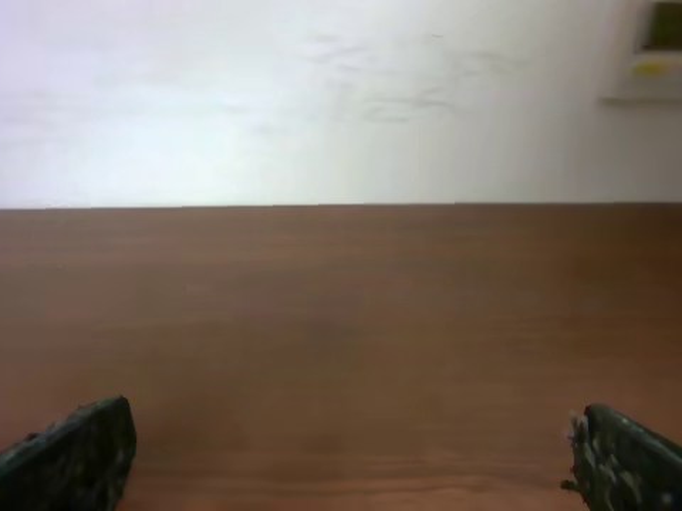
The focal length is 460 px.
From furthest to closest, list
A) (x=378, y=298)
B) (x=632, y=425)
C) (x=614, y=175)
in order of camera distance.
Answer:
(x=614, y=175), (x=378, y=298), (x=632, y=425)

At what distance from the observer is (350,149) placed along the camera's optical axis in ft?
1.953

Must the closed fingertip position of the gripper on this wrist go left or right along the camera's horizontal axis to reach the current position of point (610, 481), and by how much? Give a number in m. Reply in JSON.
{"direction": "right", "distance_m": 0.045}

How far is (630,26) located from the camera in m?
0.516

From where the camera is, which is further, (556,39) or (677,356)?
(556,39)

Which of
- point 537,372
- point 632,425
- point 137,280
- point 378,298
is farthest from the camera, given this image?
point 137,280

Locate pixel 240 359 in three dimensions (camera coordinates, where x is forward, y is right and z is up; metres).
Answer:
(0.365, -0.078, -0.082)

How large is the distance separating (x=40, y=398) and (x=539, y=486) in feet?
1.111

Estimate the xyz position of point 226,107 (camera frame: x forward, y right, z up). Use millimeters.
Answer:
(569, -139, 182)

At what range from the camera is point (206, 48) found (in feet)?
1.759

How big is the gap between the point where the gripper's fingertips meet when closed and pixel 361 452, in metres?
0.212

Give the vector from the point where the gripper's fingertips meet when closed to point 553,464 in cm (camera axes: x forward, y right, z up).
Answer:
(18.0, 12.6, -9.3)

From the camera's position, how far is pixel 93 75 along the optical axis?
55.1 centimetres

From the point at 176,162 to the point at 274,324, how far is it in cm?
30.9

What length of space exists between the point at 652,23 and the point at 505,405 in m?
0.491

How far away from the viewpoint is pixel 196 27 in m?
0.525

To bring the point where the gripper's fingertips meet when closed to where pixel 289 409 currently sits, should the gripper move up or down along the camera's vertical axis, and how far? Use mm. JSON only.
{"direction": "down", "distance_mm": 72}

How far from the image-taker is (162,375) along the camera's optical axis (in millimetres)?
352

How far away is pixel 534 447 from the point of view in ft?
0.937

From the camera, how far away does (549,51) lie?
1.766 feet

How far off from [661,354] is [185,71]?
564 millimetres

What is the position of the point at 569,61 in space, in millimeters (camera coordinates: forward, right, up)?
(543, 277, 235)

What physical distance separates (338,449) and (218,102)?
0.440 metres

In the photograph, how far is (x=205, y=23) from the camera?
1.718 feet

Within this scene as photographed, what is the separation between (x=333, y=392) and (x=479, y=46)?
0.436m

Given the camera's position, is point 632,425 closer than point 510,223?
Yes

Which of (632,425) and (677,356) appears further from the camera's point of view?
(677,356)
